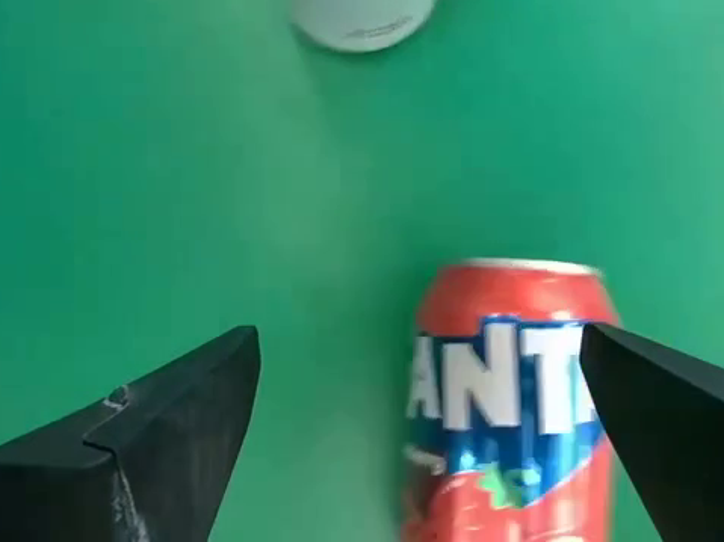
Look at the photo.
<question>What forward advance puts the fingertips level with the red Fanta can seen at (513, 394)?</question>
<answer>1.4 inches</answer>
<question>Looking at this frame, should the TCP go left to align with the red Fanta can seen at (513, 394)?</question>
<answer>no</answer>
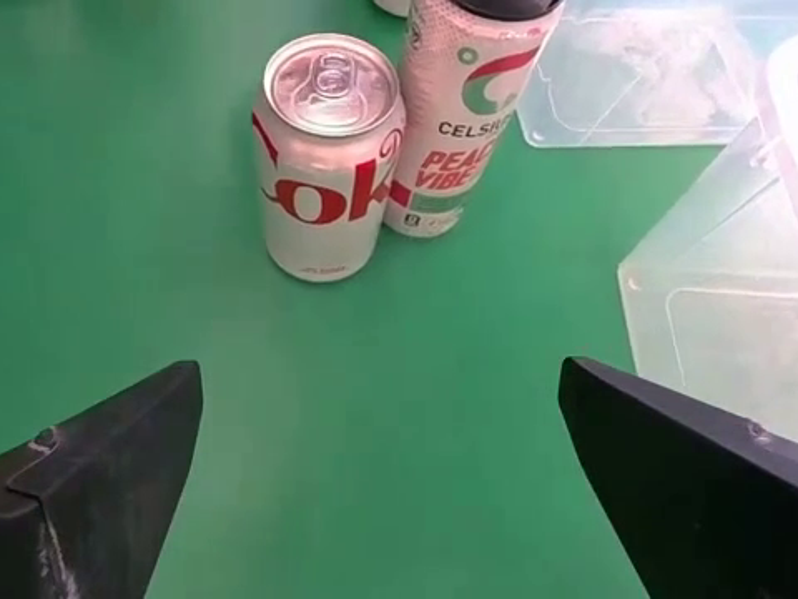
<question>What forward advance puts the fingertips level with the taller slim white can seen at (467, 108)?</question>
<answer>5.7 inches</answer>
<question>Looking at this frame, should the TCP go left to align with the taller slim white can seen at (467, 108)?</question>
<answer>no</answer>
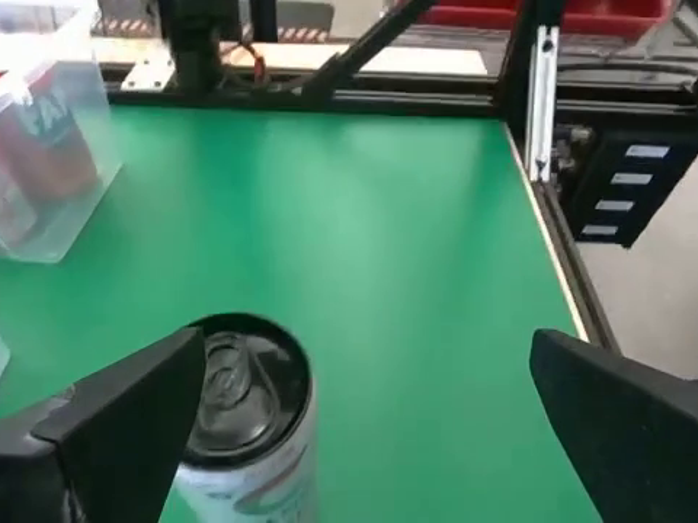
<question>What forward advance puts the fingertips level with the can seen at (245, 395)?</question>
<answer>0.9 inches</answer>
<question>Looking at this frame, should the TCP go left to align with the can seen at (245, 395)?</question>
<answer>yes</answer>
